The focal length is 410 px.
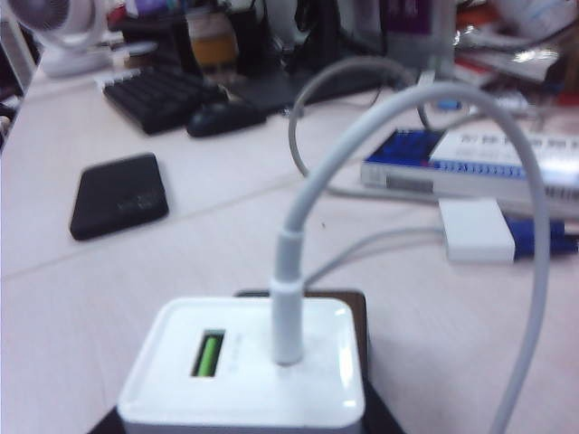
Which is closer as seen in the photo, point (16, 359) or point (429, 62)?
point (16, 359)

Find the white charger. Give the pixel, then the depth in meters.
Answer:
(242, 363), 0.083 meters

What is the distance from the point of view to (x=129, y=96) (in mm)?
703

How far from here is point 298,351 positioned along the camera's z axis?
83 mm

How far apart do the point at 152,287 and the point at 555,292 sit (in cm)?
25.6

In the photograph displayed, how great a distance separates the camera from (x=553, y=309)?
227mm

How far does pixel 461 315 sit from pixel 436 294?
0.068 feet

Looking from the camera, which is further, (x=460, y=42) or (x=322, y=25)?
(x=322, y=25)

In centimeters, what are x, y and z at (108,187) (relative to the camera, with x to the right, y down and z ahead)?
(-18.8, -2.8, 41.6)

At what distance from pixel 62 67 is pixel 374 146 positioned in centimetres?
111.3

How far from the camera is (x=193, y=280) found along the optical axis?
29.1cm

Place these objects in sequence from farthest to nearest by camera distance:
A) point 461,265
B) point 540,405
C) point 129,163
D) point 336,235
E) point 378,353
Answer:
point 129,163 > point 336,235 > point 461,265 > point 378,353 > point 540,405

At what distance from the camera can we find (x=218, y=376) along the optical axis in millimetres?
81

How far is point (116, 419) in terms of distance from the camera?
0.252ft

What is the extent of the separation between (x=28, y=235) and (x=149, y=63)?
33.62 inches

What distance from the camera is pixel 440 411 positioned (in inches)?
7.29

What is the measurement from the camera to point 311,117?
589 millimetres

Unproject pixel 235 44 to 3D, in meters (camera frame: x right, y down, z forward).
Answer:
(-0.121, -0.350, 0.844)
